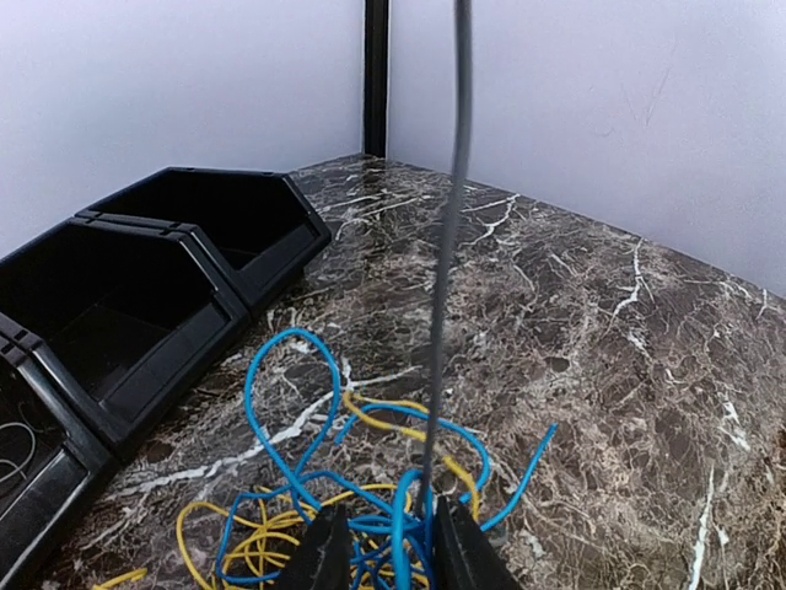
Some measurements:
Which way should the wrist camera pan, left or right, to bring the black three-compartment tray located at (55, 466) to the middle of the image? -> left
If a wipe transition reveals the image starting from the right edge, is the gripper revealed before or after the marble located at (587, 328)? -> after
